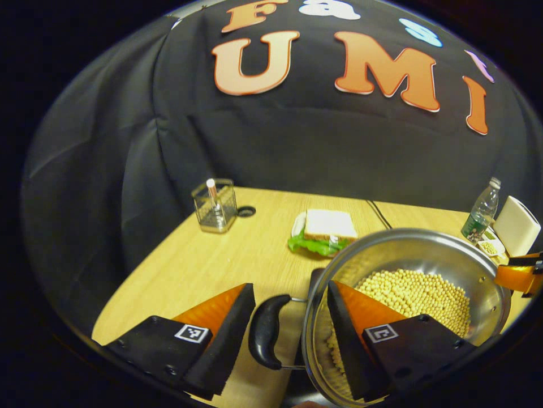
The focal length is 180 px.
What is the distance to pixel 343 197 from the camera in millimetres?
565

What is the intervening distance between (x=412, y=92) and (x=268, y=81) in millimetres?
434

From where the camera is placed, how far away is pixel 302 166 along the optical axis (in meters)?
0.553

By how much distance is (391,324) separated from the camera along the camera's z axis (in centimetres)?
5.5

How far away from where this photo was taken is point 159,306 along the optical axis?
8.33 inches

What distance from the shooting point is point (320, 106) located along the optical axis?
430 mm

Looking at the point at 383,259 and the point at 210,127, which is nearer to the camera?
the point at 383,259

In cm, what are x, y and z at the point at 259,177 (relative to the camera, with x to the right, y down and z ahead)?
(-4.1, -10.5, 61.7)

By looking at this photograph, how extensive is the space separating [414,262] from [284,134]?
0.497m

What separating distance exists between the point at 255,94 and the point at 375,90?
0.357 m

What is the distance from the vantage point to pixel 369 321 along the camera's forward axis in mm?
67

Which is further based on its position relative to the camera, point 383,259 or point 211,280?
point 211,280

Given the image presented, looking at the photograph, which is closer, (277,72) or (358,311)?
(358,311)

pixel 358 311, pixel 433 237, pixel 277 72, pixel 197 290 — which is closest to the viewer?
pixel 358 311

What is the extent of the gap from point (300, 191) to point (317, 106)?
319mm

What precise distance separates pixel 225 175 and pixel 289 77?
1.453ft

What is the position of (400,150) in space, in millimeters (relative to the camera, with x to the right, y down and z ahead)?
(382, -186, 420)

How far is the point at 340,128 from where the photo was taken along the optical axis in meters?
0.449

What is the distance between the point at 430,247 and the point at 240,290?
0.786 feet

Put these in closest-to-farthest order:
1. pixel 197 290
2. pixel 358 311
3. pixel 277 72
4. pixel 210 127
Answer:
pixel 358 311 < pixel 197 290 < pixel 277 72 < pixel 210 127

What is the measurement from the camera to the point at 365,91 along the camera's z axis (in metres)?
0.358

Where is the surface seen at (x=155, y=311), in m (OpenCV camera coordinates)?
(-0.195, 0.196, 0.199)

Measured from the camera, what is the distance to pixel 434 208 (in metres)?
0.463
